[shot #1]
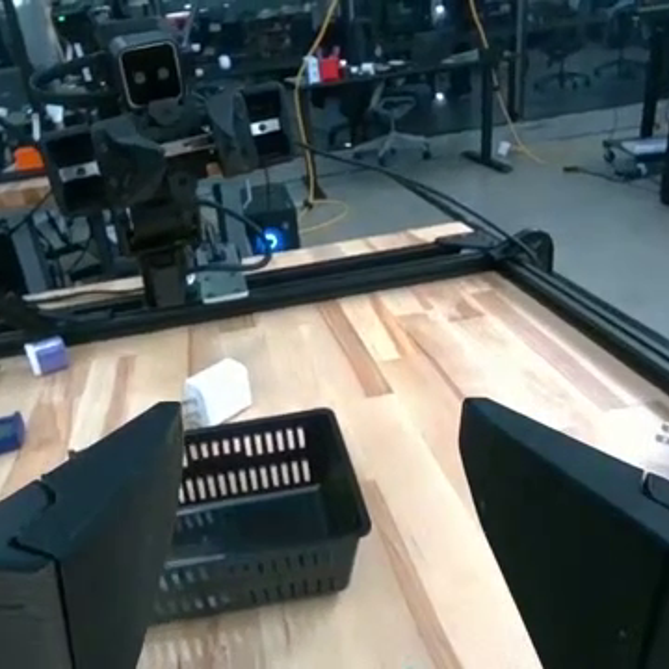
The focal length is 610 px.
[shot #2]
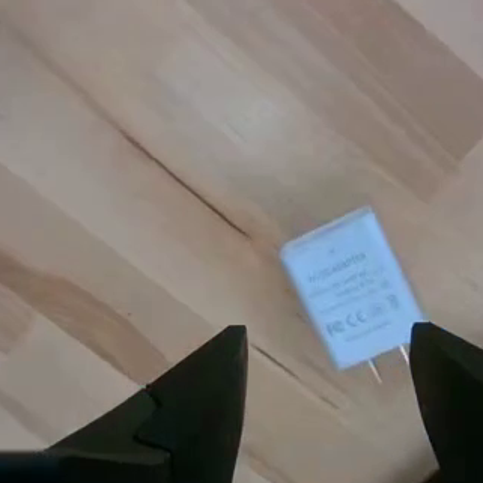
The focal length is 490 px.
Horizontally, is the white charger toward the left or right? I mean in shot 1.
left

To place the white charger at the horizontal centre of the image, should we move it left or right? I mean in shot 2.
left

